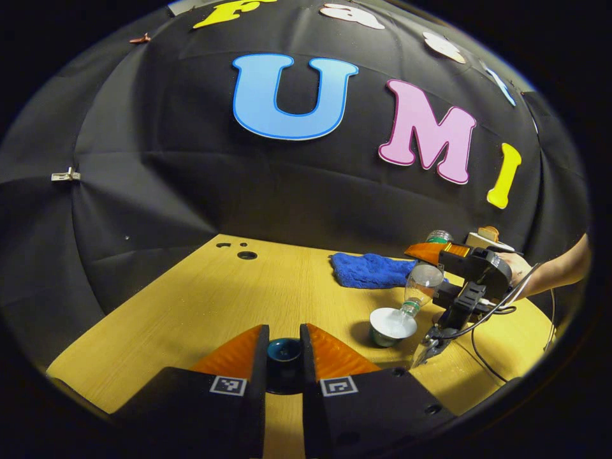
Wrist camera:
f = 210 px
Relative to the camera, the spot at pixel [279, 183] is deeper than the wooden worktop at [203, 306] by 11 in.
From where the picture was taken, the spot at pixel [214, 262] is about 19 in away.
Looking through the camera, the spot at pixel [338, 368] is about 3 in away.
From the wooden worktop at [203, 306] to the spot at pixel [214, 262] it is 8 in.
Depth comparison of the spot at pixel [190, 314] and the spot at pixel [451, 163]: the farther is the spot at pixel [451, 163].
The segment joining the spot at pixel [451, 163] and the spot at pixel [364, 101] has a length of 14 in.
